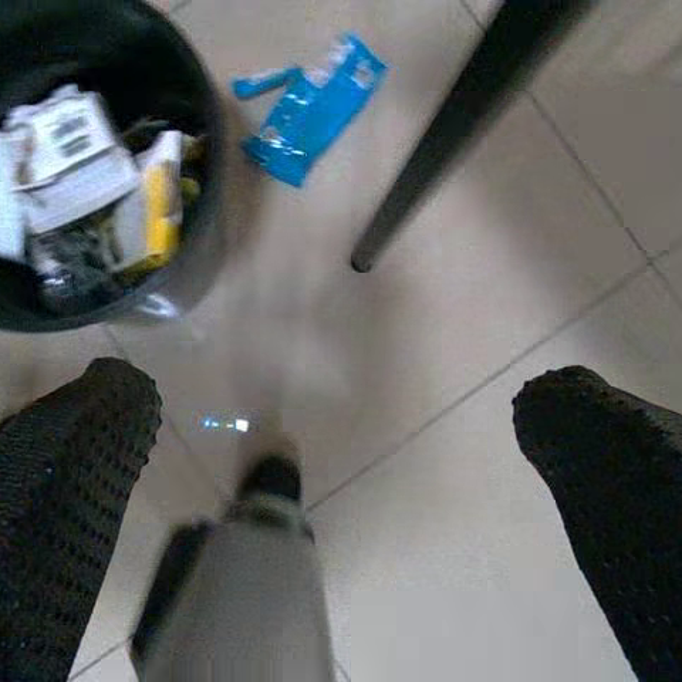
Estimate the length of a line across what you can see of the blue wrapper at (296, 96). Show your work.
Physical size: about 17.9 cm
Edge pixels: (249, 155), (346, 34)
Apparent size = sqrt((346 - 249)^2 + (155 - 34)^2) = 155 px
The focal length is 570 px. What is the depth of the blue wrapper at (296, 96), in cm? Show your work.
Distance from the camera = focal length * physical size / apparent size = 570 * 17.9 / 155 = 65.8 cm
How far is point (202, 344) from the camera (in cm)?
64.7
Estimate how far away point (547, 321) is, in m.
0.660
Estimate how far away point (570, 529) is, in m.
0.089
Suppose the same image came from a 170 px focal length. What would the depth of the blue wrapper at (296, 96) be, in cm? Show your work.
Distance from the camera = focal length * physical size / apparent size = 170 * 17.9 / 155 = 19.6 cm
